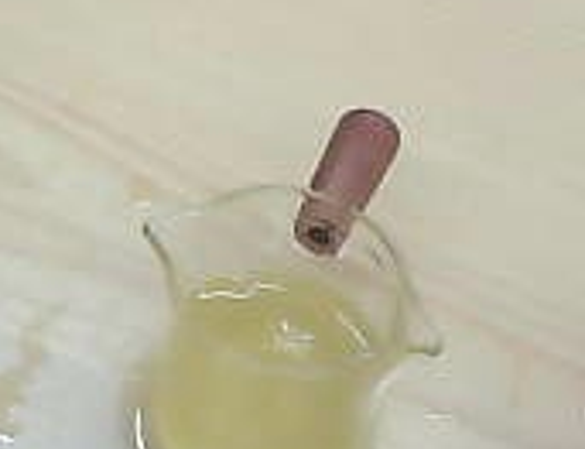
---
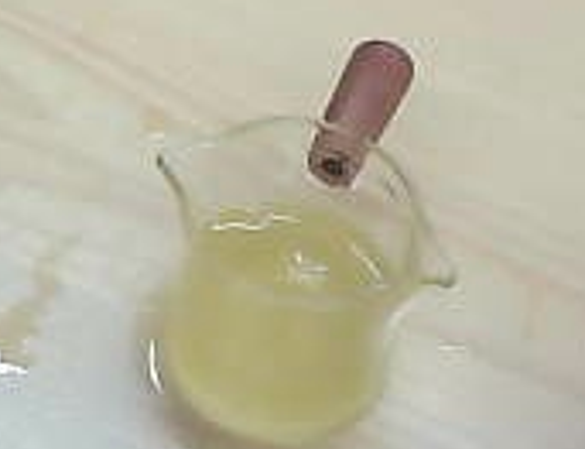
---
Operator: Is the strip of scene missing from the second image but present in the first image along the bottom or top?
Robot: top
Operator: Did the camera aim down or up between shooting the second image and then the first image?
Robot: up
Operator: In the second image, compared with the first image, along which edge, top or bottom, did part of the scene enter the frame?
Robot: bottom
